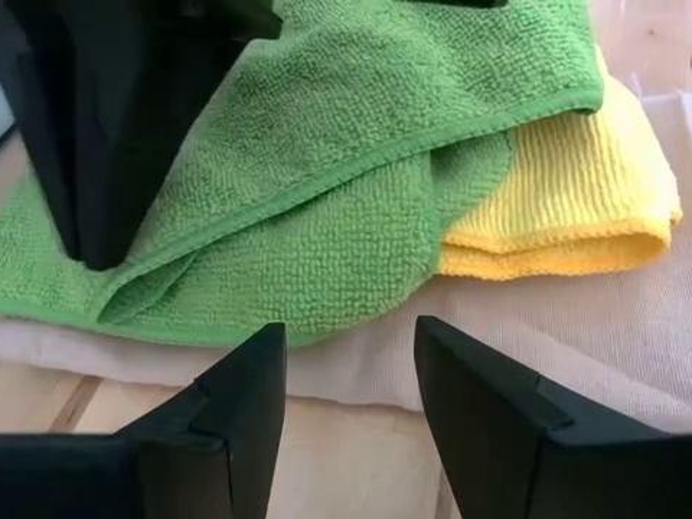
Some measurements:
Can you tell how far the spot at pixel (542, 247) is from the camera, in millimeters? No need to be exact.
144

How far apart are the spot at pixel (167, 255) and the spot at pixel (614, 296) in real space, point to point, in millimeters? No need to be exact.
144

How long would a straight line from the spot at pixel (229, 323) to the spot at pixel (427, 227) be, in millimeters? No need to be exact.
63

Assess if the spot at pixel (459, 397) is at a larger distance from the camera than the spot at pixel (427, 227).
No

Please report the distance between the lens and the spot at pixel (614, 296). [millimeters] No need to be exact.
162

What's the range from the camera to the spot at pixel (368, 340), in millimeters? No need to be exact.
160

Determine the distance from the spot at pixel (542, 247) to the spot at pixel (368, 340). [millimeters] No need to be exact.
62

